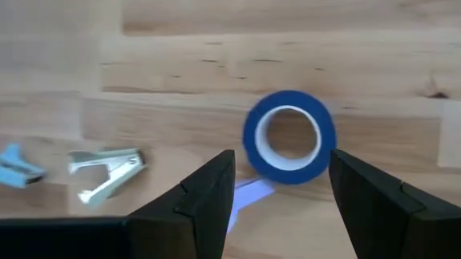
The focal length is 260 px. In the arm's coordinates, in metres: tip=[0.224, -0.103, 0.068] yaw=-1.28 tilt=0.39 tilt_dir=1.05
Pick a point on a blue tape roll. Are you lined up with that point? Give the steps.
Blue tape roll: at (289, 171)
Spot straight below the gripper: (307, 132)
Gap right in the image ≈ -0.009 m
Gap up in the image ≈ -0.022 m
Image right, in the arm's axes = (cos(yaw), sin(yaw)) = (cos(-1.28), sin(-1.28)) = (0.287, -0.958)
Image up, in the arm's axes = (-sin(yaw), cos(yaw)) = (0.958, 0.287)
Move = gap right × image right + gap up × image up = -0.009 × (0.287, -0.958) + (-0.022) × (0.958, 0.287) = (-0.024, 0.002) m
Goal = tip + move = (0.224, -0.103) + (-0.024, 0.002) = (0.200, -0.101) m
Length of the move = √((-0.024)² + 0.002²) = 0.024 m
Lined up (within 0.02 m)? 0.024 ≥ 0.02, so no
